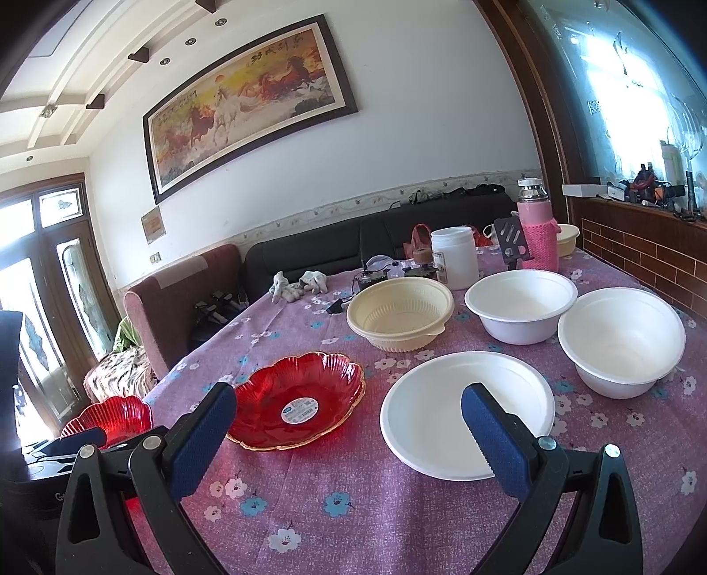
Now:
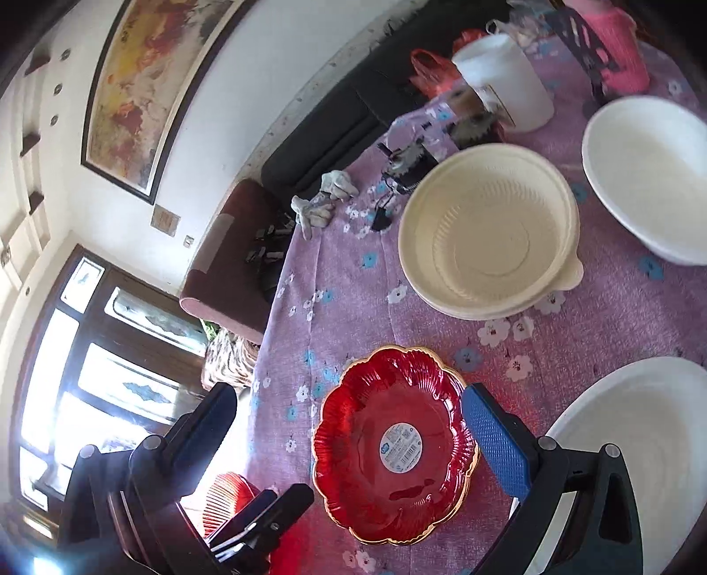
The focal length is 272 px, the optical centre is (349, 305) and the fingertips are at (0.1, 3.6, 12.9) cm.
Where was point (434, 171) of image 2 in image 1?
[385, 281]
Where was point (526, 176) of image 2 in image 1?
[435, 298]
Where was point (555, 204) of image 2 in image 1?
[443, 310]
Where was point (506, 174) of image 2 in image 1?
[425, 296]
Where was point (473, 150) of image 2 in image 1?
[413, 278]
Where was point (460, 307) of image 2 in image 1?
[371, 332]
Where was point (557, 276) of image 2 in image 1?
[428, 328]
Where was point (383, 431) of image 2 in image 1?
[290, 400]
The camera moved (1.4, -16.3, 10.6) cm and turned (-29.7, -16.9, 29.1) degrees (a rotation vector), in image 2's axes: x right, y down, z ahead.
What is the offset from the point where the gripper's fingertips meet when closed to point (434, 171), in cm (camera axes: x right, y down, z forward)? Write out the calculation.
Same point in image 1: (385, 281)
Lens distortion: too large to triangulate
Depth by eye ≈ 21.1 cm
Right of the camera ≈ 7.5 cm
Down from the camera ≈ -11.8 cm
Offset = (right, down, depth) − fingertips = (7.5, -11.8, 21.1) − (0.1, 3.6, 12.9) = (7.4, -15.4, 8.2) cm
Is that point where the fingertips would close? no
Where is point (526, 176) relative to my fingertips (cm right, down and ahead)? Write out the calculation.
Same point in image 1: (435, 298)
Lens distortion: too large to triangulate
Depth by eye ≈ 16.2 cm
Right of the camera ≈ 13.9 cm
Down from the camera ≈ -10.1 cm
Offset = (right, down, depth) − fingertips = (13.9, -10.1, 16.2) − (0.1, 3.6, 12.9) = (13.8, -13.7, 3.3) cm
Is that point where the fingertips would close? no
